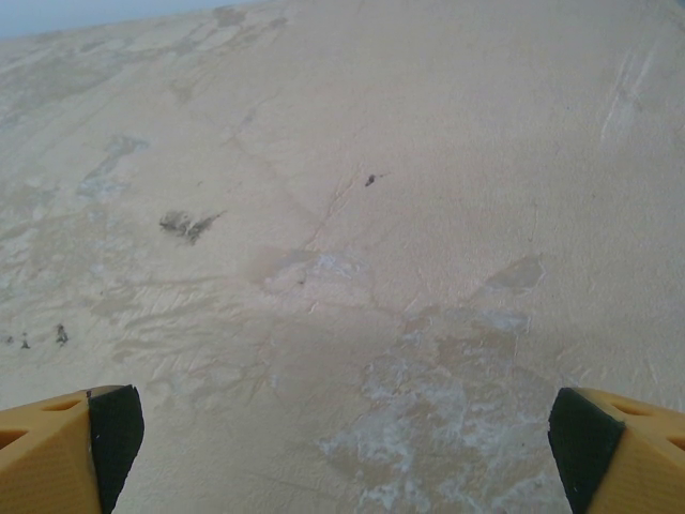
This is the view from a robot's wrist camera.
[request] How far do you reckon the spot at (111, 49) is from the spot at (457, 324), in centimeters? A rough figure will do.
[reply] It comes to 37 cm.
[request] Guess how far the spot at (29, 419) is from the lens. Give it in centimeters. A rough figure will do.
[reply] Approximately 7 cm.
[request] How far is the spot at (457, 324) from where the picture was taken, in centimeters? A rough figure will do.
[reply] Roughly 17 cm from the viewpoint.
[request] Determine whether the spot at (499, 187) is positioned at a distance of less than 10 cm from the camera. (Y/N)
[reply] N
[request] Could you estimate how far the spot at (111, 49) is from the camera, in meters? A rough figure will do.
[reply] Somewhere near 0.36 m.
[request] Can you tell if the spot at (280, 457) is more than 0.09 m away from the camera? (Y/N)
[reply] Y
